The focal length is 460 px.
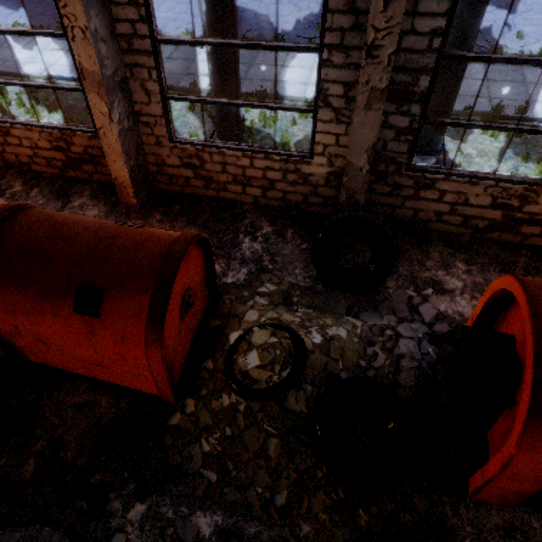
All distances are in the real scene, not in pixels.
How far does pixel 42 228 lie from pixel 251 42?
4.37 m

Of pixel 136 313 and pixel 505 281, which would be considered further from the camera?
pixel 505 281

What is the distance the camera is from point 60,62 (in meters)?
15.1

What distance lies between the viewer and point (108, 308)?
19.2ft

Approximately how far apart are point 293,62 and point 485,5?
8535 millimetres

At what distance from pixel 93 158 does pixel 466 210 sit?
25.1ft

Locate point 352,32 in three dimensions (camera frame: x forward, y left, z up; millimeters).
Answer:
(6708, -1154, 3514)

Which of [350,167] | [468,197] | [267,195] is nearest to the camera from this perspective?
[350,167]

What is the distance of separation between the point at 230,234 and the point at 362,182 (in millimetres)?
2845

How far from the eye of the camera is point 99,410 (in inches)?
274

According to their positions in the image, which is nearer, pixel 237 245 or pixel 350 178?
pixel 350 178

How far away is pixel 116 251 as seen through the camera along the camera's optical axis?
6.05 m

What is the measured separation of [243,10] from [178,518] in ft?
58.4

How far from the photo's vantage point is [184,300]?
6566 mm

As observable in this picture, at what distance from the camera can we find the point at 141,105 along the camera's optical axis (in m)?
8.38

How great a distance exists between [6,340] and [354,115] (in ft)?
20.9

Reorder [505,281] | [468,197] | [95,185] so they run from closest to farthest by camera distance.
[505,281], [468,197], [95,185]

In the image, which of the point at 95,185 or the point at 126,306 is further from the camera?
the point at 95,185

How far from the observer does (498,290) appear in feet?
21.3

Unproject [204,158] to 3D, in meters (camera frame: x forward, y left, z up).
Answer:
(9.08, 1.38, 2.30)

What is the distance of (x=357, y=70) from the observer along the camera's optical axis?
714cm

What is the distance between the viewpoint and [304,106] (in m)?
7.87

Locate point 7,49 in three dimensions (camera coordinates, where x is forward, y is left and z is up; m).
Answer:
(15.84, 10.00, 8.44)
